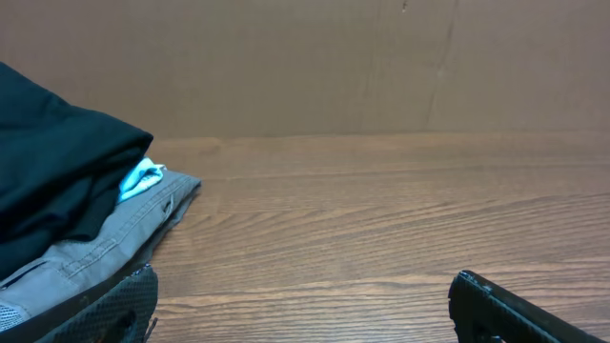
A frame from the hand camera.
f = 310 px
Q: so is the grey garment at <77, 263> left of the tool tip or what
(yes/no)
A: Yes.
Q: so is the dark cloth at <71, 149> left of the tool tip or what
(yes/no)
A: Yes.
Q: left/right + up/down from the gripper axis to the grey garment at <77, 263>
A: Left 17.5 centimetres and down 9.4 centimetres.
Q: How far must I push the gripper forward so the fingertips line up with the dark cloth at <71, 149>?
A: 19.2 centimetres.
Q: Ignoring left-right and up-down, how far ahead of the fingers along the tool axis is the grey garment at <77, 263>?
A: 10.9 centimetres.
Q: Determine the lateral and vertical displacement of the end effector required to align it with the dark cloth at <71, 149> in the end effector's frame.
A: Left 21.7 centimetres and down 3.3 centimetres.
